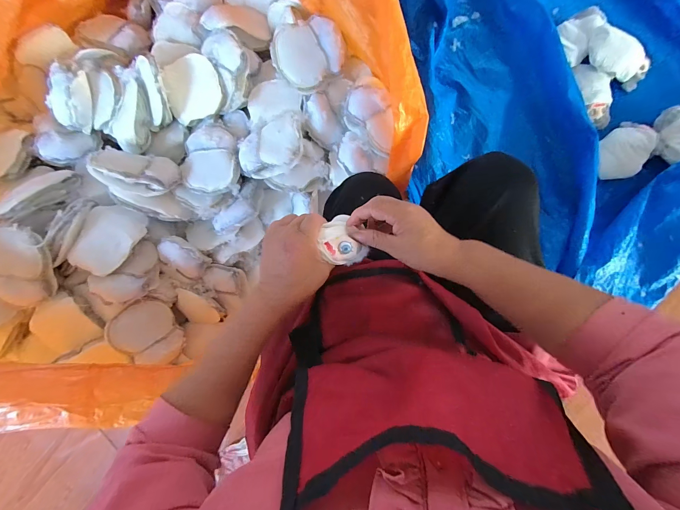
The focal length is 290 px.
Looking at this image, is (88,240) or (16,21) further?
(16,21)

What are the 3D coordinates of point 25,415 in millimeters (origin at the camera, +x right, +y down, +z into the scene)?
(-506, 259, 470)

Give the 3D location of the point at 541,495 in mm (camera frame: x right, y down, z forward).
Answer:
(118, 142, 172)

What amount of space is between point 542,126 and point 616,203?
27.6 centimetres

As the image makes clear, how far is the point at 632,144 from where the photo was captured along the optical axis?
74.2cm

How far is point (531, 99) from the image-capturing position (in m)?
0.81

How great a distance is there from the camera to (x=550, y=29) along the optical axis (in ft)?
2.53

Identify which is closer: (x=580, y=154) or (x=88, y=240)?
(x=88, y=240)

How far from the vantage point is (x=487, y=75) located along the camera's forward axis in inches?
33.38

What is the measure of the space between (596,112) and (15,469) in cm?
193.2

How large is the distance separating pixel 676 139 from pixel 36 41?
168.1 centimetres

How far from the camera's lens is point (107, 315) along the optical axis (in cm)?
68.2

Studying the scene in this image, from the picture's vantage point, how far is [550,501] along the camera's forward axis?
0.557 ft

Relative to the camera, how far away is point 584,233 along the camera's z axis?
0.72 m

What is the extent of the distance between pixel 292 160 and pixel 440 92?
50.1cm

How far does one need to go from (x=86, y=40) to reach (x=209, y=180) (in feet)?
2.07

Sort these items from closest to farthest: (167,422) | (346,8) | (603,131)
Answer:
1. (167,422)
2. (346,8)
3. (603,131)

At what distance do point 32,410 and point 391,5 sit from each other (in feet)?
3.05

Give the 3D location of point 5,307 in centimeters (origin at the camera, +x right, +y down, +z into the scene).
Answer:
(-72.9, 11.4, 63.7)

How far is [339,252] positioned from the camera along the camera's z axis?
0.37 metres

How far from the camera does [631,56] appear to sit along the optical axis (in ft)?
2.42

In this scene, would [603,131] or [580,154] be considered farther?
[603,131]

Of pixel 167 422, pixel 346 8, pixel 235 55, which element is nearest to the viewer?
pixel 167 422
